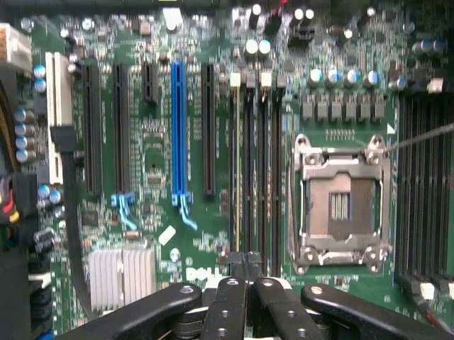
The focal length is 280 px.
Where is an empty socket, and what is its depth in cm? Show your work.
Location: (340, 205)
Edges: (339, 148), (339, 263)
Span in the image = 263 − 148 = 115 px
Physical span ≈ 8.4 cm
Depth = focal length × physical span ÷ span in the image = 280 × 8.4 ÷ 115 = 20.5 cm
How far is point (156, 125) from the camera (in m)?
0.200
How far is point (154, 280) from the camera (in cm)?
20.2
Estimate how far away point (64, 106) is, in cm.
18.8
